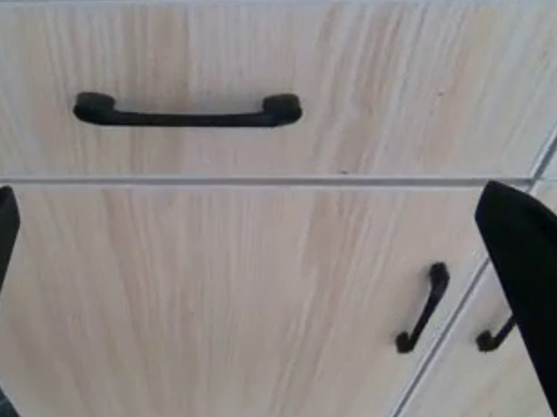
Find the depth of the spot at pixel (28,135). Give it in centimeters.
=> Roughly 35.6 cm.
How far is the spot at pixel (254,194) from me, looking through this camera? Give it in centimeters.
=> Roughly 41.8 cm.
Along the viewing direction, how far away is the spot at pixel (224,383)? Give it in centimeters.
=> Roughly 66.1 cm.
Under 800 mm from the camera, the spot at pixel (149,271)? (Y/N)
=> Y.
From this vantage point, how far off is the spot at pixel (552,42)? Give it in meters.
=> Roughly 0.345 m.
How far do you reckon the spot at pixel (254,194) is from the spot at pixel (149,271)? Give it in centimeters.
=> Roughly 12.4 cm.
